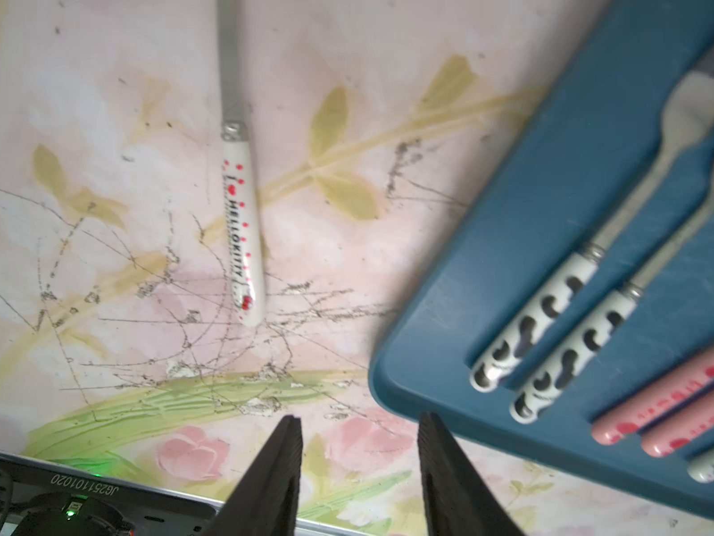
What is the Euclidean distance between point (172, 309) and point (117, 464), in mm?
160 millimeters
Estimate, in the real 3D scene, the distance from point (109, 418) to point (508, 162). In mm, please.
270 millimeters
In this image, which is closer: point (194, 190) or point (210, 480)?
Point (194, 190)
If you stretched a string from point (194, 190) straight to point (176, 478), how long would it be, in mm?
227 millimeters
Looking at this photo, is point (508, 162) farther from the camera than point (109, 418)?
Nope
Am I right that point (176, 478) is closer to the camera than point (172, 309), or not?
Nope
